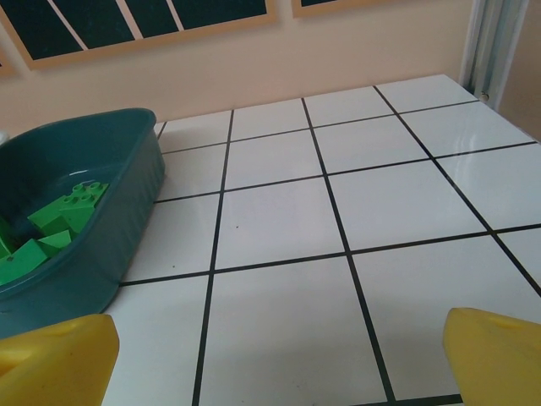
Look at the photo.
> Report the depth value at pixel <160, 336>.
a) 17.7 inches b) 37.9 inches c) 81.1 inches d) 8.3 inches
d
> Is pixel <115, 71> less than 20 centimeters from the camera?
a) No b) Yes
a
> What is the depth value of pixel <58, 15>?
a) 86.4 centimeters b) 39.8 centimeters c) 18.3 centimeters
b
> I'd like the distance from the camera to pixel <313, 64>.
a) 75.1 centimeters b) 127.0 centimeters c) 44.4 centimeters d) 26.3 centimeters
c
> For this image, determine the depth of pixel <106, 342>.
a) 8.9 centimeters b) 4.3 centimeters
a
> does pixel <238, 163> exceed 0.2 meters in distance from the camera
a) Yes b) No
a
